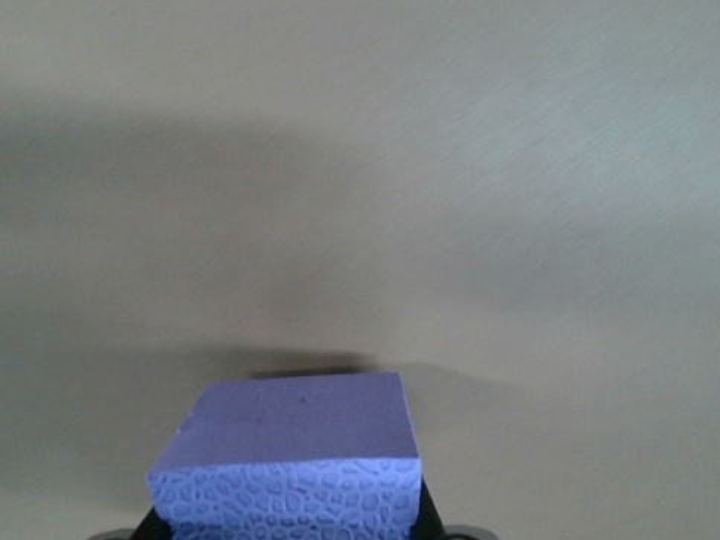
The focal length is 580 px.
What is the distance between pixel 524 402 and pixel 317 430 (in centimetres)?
9.6

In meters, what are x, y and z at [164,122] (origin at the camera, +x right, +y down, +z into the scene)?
(-0.061, -0.046, 0.179)

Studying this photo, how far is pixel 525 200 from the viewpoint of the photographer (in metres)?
0.19

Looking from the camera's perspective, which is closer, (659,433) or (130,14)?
(130,14)

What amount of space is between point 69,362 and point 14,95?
0.09 metres

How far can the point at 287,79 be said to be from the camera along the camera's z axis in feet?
0.58

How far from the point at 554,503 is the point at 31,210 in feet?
0.69

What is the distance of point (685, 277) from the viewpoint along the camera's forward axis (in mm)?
196

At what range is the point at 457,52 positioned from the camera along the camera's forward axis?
179mm

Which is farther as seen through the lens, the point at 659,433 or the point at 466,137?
the point at 659,433

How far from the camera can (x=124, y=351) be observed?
0.631 feet

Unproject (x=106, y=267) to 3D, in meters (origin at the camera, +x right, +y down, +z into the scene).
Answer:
(-0.084, -0.001, 0.187)

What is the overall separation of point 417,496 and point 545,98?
0.13 m

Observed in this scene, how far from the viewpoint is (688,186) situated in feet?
0.62

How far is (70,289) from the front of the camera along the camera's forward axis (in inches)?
7.39

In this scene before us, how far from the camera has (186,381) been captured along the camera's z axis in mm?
196
